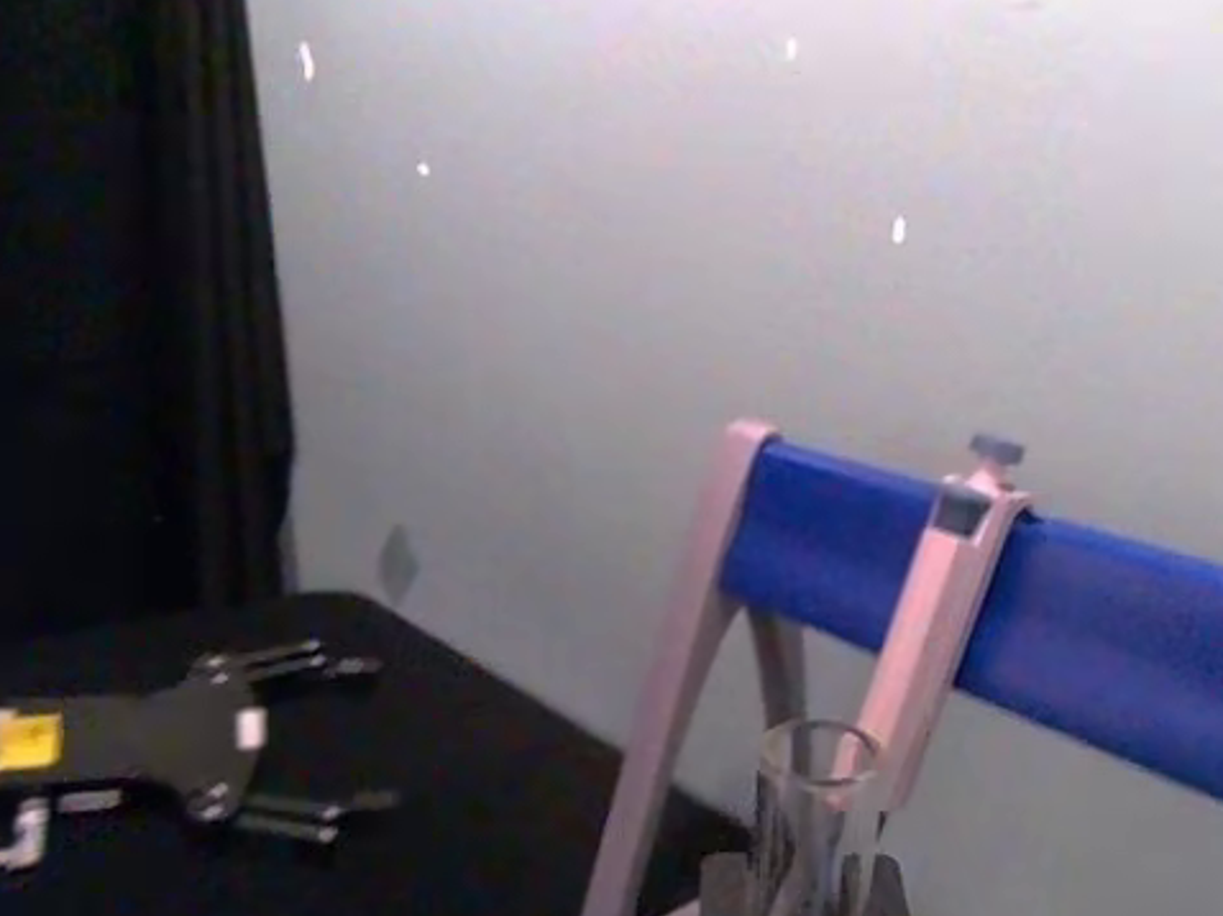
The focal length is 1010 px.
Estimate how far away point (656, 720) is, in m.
0.447
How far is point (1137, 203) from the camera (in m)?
0.412
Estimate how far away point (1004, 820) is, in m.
0.508
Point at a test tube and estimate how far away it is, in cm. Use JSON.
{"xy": [814, 848], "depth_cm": 13.4}
